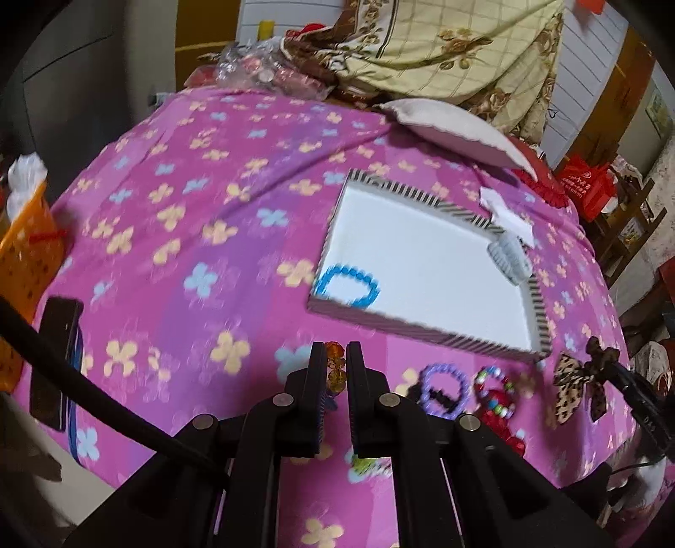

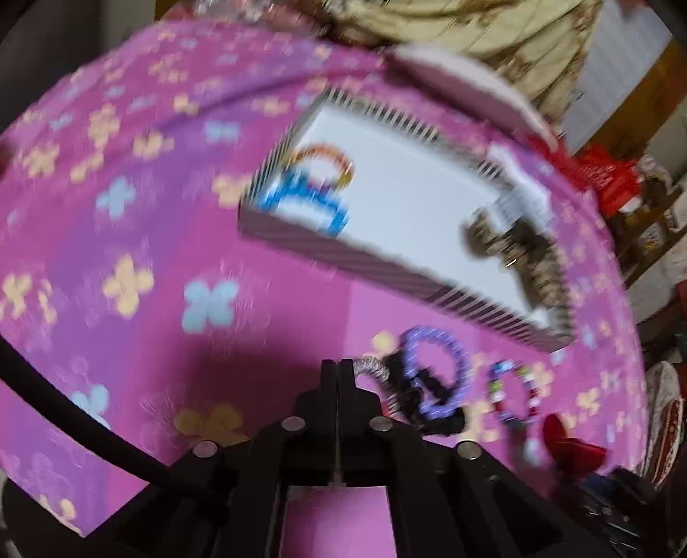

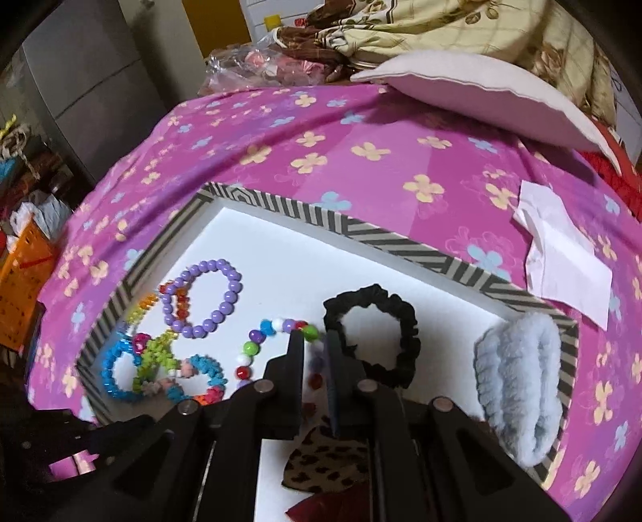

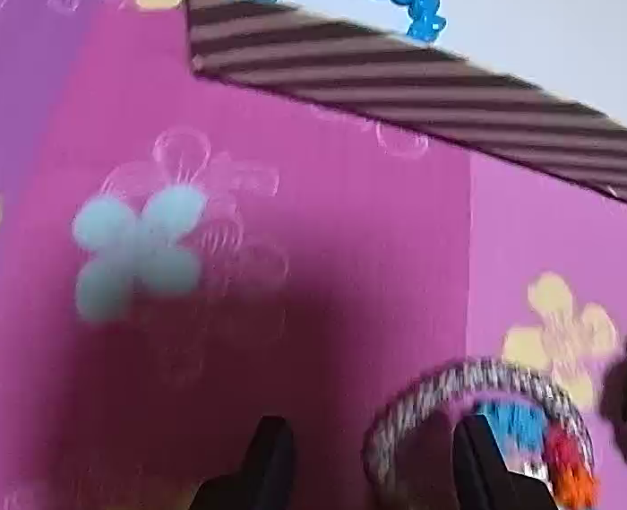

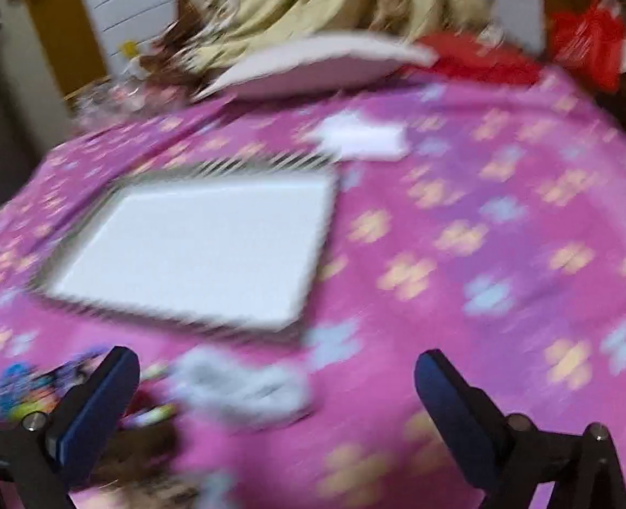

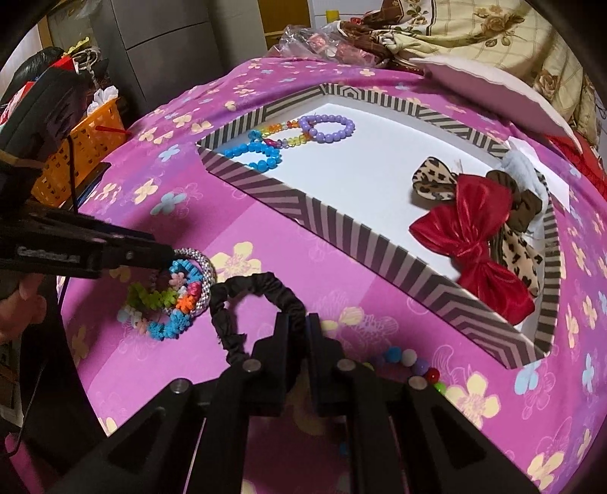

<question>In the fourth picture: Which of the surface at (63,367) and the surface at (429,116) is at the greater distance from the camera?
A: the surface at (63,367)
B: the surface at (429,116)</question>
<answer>B</answer>
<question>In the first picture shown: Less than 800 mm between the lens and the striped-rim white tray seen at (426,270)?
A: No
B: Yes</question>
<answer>B</answer>
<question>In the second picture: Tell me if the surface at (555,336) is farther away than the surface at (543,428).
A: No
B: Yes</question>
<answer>B</answer>
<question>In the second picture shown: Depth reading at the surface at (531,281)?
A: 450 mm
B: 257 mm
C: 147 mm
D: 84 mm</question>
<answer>B</answer>
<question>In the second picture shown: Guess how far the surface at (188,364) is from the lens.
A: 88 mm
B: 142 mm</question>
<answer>B</answer>
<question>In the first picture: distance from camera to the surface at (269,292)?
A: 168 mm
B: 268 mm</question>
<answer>B</answer>
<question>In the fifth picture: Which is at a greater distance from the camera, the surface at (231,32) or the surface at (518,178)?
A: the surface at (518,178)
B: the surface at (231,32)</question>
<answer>B</answer>
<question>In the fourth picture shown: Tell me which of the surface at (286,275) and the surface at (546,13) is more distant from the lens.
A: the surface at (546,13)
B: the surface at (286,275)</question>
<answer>A</answer>
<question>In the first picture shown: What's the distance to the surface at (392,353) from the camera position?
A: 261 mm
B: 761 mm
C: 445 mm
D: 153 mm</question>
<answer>A</answer>
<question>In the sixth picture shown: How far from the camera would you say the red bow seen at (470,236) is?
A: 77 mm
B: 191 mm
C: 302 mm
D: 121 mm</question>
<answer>D</answer>
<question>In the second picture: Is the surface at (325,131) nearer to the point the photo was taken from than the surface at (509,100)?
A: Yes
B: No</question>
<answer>A</answer>
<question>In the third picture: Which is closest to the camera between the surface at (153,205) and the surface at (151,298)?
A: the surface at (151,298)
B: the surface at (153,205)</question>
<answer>A</answer>
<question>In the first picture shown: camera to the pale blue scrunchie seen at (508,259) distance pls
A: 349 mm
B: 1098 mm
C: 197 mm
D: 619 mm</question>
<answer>A</answer>
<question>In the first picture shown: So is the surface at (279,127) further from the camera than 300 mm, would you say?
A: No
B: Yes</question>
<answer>B</answer>
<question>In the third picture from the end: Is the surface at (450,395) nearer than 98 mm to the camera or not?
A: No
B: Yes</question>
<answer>A</answer>
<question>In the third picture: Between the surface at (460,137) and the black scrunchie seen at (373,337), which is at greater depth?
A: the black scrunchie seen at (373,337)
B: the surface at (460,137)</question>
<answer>B</answer>
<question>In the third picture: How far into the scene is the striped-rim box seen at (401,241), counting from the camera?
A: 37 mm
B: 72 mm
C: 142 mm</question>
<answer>C</answer>
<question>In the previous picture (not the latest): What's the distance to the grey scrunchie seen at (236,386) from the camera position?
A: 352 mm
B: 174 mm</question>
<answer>B</answer>
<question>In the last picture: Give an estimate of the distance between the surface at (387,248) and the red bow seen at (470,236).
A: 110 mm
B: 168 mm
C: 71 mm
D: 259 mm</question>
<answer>C</answer>
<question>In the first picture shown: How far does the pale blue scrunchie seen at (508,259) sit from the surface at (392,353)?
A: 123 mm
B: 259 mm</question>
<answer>B</answer>
